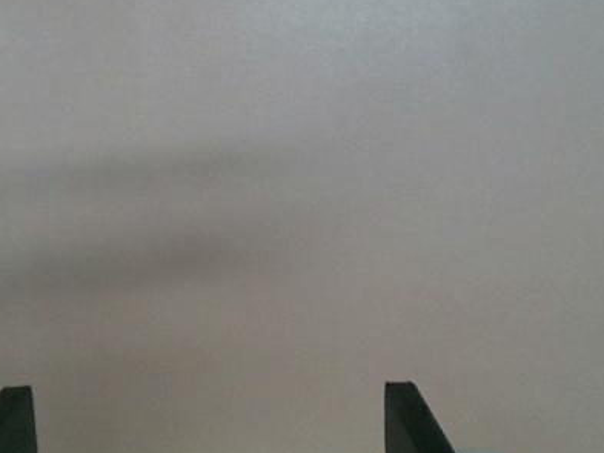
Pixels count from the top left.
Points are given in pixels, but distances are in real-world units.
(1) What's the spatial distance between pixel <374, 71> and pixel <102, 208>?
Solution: 31.1 cm
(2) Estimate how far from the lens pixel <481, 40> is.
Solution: 57.5 cm
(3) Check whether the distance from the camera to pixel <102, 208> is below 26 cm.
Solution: no
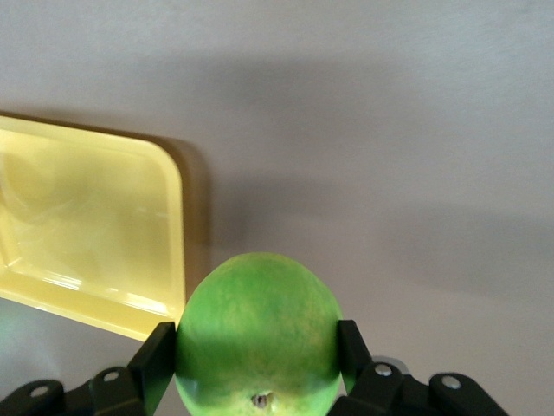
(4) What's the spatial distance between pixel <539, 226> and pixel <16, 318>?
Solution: 71.4 cm
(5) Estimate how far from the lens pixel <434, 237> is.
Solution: 29.8 cm
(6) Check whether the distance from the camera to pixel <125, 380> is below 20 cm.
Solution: yes
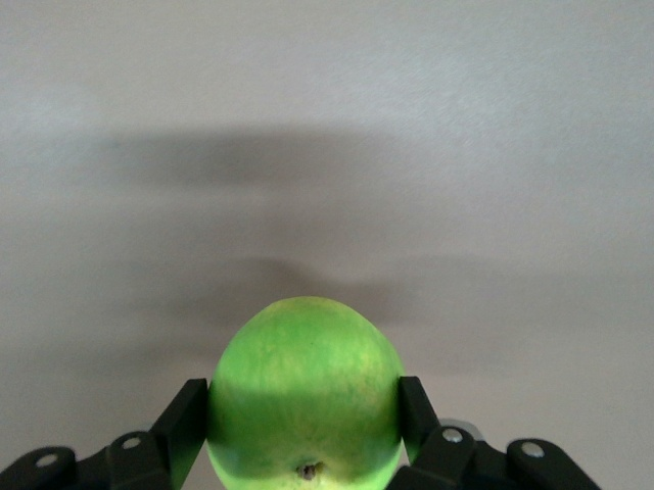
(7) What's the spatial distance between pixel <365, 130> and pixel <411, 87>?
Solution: 3.3 cm
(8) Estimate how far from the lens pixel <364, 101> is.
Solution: 21.4 cm
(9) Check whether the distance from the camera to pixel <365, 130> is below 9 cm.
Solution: no
